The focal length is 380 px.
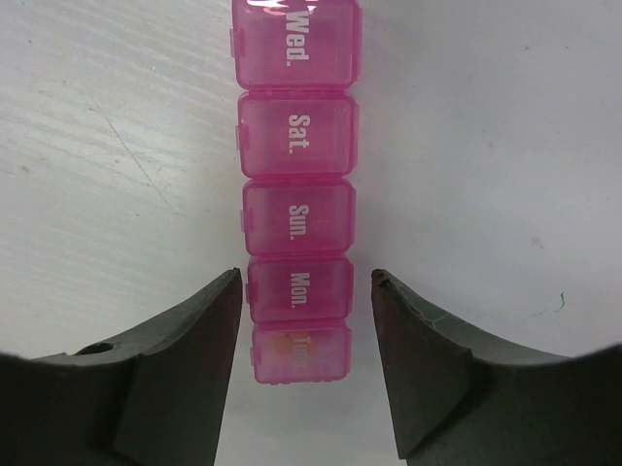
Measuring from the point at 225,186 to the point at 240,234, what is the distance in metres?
0.021

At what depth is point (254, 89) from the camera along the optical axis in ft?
0.388

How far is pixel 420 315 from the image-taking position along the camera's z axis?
0.096m

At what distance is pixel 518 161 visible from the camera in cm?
15.9

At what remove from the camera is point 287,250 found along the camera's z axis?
0.448ft

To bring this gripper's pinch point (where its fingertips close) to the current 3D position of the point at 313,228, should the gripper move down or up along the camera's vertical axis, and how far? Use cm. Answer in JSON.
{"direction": "up", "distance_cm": 1.9}

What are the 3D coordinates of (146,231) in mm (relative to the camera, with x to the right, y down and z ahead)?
(-66, -1, 152)

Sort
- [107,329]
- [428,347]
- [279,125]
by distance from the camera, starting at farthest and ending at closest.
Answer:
[107,329]
[279,125]
[428,347]

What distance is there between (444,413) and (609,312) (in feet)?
0.573

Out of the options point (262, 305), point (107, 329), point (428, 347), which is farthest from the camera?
point (107, 329)

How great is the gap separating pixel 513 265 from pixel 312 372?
0.344ft

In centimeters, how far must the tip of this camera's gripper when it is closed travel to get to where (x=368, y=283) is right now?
3.5

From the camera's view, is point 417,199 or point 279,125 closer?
point 279,125

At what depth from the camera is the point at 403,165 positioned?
154mm

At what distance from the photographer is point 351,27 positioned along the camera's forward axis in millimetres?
115

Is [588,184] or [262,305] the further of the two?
[588,184]

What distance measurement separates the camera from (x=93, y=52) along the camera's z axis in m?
0.130

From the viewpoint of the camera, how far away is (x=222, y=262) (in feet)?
0.523

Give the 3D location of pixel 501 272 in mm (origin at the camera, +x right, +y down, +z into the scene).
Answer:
(89, 18, 176)

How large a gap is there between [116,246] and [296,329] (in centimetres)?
8.0

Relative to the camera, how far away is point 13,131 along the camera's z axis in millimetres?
135

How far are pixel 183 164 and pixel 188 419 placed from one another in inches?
3.68

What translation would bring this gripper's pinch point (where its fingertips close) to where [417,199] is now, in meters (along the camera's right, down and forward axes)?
(0.047, -0.031, 0.010)

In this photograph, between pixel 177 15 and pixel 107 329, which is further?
pixel 107 329

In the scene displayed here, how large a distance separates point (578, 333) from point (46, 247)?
251mm

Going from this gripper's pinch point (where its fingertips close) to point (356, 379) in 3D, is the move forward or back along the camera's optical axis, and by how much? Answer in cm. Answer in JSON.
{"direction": "forward", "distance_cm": 3.7}

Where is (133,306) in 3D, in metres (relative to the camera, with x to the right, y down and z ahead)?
(-0.076, 0.031, 0.161)
